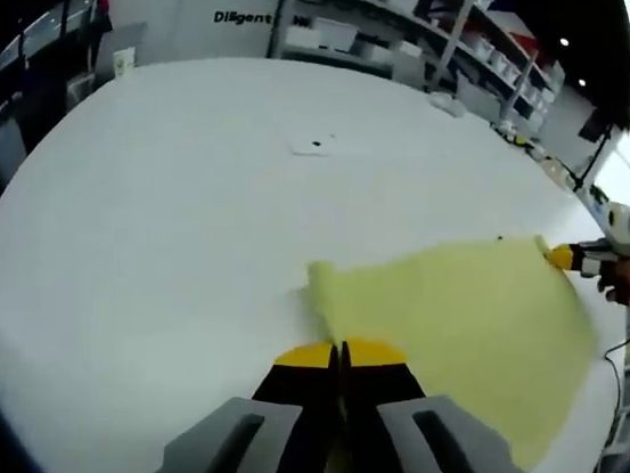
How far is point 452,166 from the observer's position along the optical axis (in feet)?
1.074

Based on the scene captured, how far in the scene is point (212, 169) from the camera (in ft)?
0.655

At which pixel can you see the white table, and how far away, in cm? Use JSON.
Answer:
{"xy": [169, 220], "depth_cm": 15.4}

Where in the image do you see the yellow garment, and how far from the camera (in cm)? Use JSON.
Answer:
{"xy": [464, 318], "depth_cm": 14.2}

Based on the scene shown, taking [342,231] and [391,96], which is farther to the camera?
[391,96]

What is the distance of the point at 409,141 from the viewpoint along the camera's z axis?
343 millimetres

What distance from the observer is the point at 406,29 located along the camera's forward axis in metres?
1.801

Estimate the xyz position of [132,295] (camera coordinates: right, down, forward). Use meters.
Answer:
(-0.111, 0.036, 0.113)

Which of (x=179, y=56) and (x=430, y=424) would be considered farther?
(x=179, y=56)

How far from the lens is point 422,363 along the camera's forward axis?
117 mm

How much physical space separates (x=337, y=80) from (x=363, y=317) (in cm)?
61.5

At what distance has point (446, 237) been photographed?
207 mm

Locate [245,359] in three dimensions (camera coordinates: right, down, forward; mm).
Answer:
(-37, 63, 110)

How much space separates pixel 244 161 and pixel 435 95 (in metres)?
0.859

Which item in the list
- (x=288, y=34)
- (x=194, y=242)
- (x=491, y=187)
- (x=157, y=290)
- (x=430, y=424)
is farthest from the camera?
(x=288, y=34)

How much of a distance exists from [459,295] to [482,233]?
0.119 meters

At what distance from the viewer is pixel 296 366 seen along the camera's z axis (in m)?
0.084

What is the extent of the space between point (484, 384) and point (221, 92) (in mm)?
493

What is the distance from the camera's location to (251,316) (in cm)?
12.6
